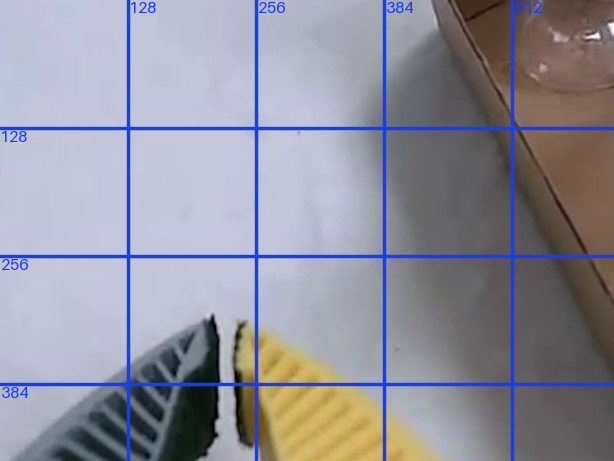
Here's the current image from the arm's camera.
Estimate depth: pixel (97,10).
Approx. 10.9 inches
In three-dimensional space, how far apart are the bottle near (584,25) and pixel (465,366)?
Approx. 3.8 inches
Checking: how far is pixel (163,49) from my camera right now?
Approx. 10.3 inches
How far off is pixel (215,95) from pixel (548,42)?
Approx. 4.0 inches
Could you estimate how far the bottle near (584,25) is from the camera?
Approx. 8.1 inches
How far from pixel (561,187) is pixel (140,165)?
Approx. 5.0 inches
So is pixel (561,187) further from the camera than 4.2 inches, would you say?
Yes
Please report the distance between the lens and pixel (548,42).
Approx. 8.3 inches
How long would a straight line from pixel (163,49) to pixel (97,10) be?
Approx. 1.5 inches
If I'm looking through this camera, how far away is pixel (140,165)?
Approx. 9.6 inches
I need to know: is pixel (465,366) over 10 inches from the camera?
No
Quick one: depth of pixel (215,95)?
Approx. 9.7 inches
